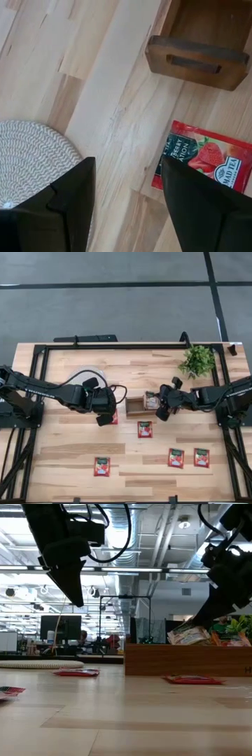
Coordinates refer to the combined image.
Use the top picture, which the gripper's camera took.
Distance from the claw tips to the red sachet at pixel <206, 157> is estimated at 120mm.
